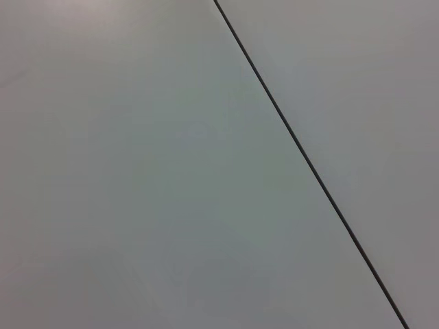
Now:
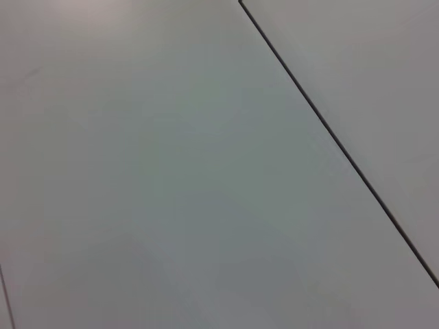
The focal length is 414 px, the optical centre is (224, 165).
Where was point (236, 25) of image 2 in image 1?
[223, 46]
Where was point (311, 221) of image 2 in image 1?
[281, 242]
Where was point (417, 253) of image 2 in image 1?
[378, 280]
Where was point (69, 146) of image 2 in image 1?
[52, 153]
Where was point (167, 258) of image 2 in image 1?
[140, 270]
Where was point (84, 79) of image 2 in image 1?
[72, 88]
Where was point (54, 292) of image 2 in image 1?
[27, 297]
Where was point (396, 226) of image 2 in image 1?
[361, 253]
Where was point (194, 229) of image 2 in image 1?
[168, 243]
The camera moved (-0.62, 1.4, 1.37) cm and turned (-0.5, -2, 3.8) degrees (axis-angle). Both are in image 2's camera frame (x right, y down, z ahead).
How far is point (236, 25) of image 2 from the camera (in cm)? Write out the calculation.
In image 1: (223, 46)
Lens distortion: small
Without the rotation = (223, 46) rotated by (0.5, 2, -3.8) degrees = (229, 42)
Shift in y = 42 - 25 = 17 px
Pixels from centre = 42 - 165 = -123 px
Depth = (focal length * move down - pixels from centre * move ahead) / shift = (414 * 1.4 - (-123) * 1.37) / 17 = (579.6 - (-168.51)) / 17 = 748.11 / 17 = 44.0 cm
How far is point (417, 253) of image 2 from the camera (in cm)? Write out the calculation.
In image 1: (378, 280)
Lens distortion: small
Without the rotation = (378, 280) rotated by (0.5, 2, -3.8) degrees = (402, 267)
Shift in x = 402 - 417 = -15 px
Pixels from centre = 402 - 224 = 178 px
Depth = (focal length * move right - pixels from centre * move ahead) / shift = (414 * (-0.62) - 178 * 1.37) / (-15) = (-256.68 - 243.86) / (-15) = -500.54 / (-15) = 33.4 cm
